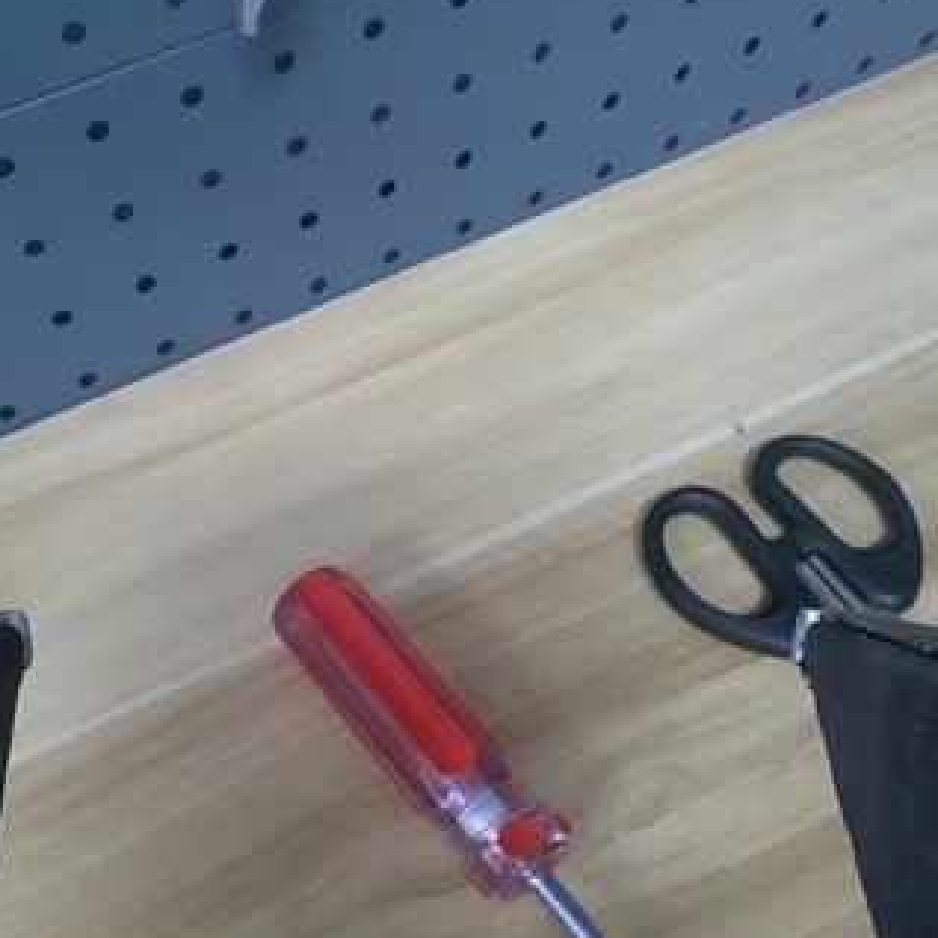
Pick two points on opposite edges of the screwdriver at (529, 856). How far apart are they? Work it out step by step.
Real size ≈ 2.1 cm
Opposite edges: (487, 892), (567, 826)
Size in pixels = √((567 - 487)² + (892 - 826)²) = 104 px
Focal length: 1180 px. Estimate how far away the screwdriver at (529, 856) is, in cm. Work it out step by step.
Depth = focal length × real size / size in pixels = 1180 × 2.1 / 104 = 23.8 cm
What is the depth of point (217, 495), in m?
0.308
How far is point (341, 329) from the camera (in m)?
0.338
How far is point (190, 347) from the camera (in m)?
0.337
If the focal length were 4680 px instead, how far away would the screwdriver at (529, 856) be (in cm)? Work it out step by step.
Depth = focal length × real size / size in pixels = 4680 × 2.1 / 104 = 94.5 cm
